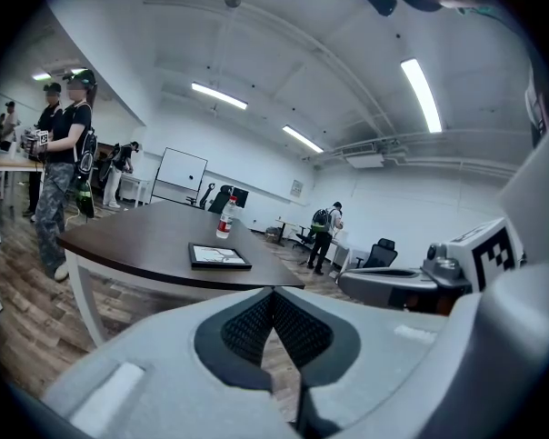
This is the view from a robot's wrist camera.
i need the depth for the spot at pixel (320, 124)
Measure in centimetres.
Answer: I'd estimate 302.9cm.
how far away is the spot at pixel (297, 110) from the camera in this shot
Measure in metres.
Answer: Depth: 2.748m.
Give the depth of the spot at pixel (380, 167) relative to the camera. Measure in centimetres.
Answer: About 305.8cm from the camera.
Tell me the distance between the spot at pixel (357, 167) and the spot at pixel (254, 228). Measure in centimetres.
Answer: My estimate is 371.2cm.
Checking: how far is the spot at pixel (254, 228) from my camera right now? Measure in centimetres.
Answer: 455.8cm.
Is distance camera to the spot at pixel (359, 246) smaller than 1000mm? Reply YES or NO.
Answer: NO.
